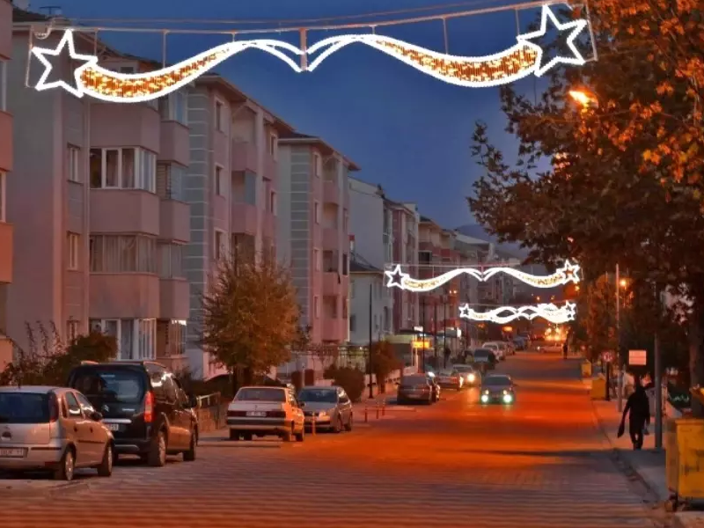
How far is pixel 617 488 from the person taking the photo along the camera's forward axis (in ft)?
97.5

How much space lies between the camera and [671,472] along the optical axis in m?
23.3

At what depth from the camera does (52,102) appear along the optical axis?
50.2 m

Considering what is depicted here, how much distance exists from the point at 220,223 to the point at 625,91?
4639 centimetres

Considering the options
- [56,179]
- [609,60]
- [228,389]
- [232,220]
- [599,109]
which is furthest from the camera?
[232,220]

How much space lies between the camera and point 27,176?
5008cm

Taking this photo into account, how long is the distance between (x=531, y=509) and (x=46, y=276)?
29.4m

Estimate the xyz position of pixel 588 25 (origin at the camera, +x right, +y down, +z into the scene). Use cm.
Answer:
(317, -320, 2282)

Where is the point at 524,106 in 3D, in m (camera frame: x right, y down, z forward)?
(3.07, -2.81, 30.18)

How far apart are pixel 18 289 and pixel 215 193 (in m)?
20.1

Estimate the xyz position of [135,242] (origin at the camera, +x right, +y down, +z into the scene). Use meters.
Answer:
(-7.08, -0.70, 54.97)

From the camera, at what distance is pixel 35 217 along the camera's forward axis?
165ft

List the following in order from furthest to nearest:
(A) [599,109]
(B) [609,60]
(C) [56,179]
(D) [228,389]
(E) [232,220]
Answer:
(E) [232,220] > (D) [228,389] > (C) [56,179] > (B) [609,60] > (A) [599,109]

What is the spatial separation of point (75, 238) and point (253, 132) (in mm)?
25662

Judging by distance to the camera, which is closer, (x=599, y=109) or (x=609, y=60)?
(x=599, y=109)

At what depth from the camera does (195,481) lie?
92.8 ft

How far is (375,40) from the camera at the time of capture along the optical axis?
23.0 meters

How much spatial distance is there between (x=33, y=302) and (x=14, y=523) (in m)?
31.1

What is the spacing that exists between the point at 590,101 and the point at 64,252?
31499 mm

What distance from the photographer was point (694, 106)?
18.8 metres

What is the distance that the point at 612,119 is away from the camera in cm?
1998

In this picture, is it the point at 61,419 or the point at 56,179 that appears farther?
the point at 56,179

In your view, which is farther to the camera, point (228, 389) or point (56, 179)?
point (228, 389)
